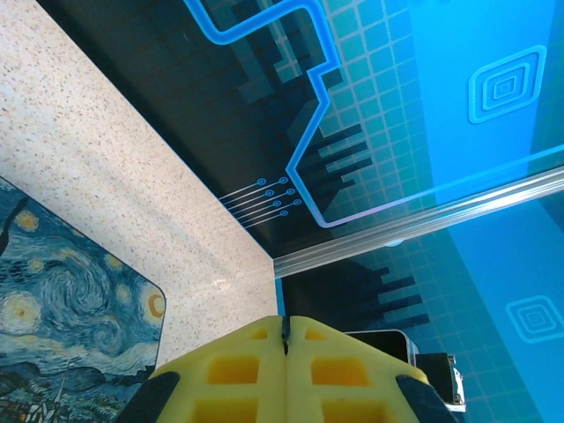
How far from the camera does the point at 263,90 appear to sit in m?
0.53

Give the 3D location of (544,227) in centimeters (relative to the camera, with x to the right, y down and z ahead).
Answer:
(53.5, 3.4, 69.2)

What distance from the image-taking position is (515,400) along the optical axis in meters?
0.56

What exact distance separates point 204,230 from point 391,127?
0.37 metres

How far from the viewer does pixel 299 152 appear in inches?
24.74

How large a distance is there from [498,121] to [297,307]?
57.1cm

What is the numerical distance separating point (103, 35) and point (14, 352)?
1.350 feet

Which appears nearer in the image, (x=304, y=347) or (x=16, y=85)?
(x=304, y=347)

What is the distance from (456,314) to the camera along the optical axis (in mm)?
672

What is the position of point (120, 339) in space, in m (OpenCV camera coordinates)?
(-0.115, 0.091, 0.242)

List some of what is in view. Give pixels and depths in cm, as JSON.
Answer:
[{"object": "key", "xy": [284, 337], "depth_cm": 7.7}, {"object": "tin", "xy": [71, 300], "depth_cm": 21.7}]

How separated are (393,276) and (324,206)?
221 millimetres

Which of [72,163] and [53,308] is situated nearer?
[53,308]

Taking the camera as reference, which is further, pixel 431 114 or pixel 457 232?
pixel 457 232

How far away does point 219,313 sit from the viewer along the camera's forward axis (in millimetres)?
528

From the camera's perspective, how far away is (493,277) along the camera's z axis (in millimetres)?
682

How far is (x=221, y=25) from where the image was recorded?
44.9 centimetres

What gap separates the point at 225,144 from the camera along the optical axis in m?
0.59
